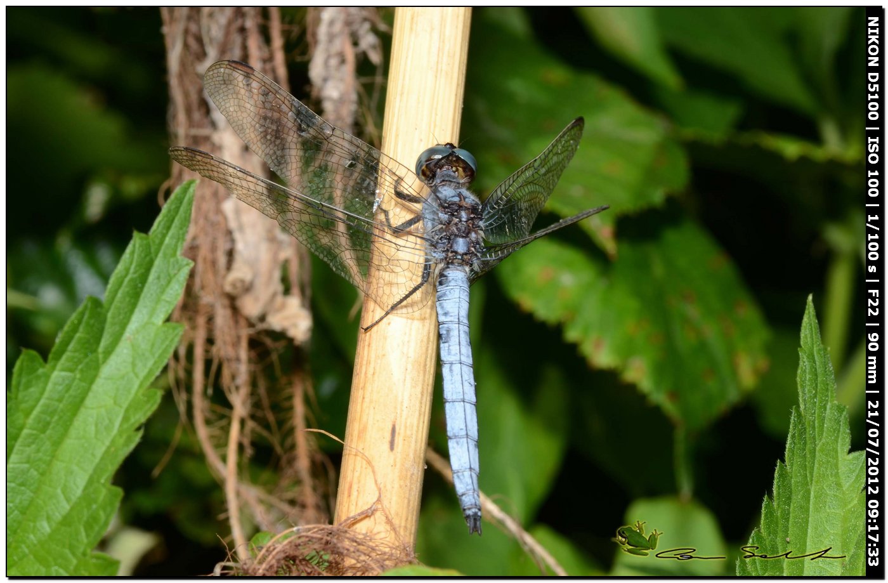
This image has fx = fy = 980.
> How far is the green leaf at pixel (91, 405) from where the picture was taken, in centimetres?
I'd say 11.0 centimetres.
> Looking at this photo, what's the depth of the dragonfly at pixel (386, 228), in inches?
Estimated at 4.7 inches.
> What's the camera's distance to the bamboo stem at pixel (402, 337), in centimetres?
Roughly 10.0 centimetres.
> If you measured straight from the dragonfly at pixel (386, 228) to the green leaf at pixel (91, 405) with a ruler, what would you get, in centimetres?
My estimate is 3.9 centimetres.
